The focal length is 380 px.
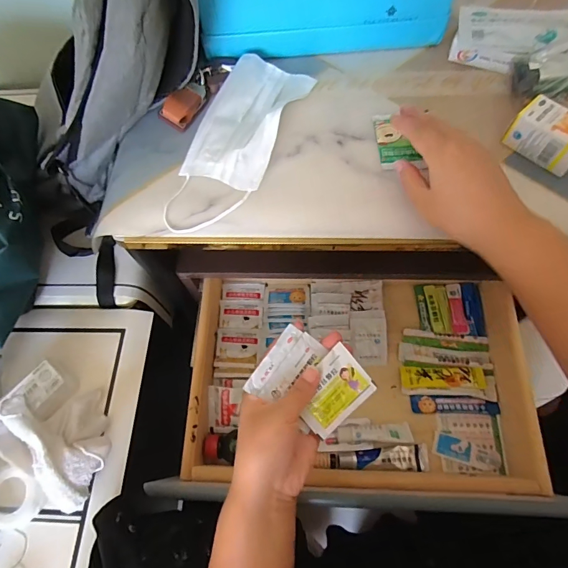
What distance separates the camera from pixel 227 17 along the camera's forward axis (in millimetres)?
415

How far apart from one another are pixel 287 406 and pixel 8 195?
1.135ft

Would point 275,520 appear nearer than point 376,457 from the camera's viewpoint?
Yes

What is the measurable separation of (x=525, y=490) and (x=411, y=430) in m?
0.13

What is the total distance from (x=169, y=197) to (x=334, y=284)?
0.29 metres

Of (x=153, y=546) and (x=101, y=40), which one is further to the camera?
(x=153, y=546)

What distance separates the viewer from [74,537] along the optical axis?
38.7 cm

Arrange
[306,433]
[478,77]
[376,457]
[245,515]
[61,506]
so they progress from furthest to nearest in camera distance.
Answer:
[376,457] → [478,77] → [61,506] → [306,433] → [245,515]

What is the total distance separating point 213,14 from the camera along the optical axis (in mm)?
412

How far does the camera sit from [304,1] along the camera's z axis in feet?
1.34

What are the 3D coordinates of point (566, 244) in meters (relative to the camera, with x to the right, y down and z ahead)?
(0.206, -0.029, 0.279)

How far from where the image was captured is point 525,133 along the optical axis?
363mm

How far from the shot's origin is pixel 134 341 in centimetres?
47.9

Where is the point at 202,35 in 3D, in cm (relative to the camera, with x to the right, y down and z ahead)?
(-9.2, -28.1, 43.1)

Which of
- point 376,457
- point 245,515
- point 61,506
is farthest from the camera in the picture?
point 376,457

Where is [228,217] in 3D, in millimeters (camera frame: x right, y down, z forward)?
(-54, -64, 369)

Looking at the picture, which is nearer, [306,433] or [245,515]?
[245,515]

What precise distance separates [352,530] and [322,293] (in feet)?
1.57

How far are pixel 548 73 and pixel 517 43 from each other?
0.197ft

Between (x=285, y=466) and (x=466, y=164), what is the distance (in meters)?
0.27

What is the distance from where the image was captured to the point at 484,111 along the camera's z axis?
0.42 metres

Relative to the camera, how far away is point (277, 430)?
0.30m

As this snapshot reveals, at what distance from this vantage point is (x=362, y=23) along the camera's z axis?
16.77 inches
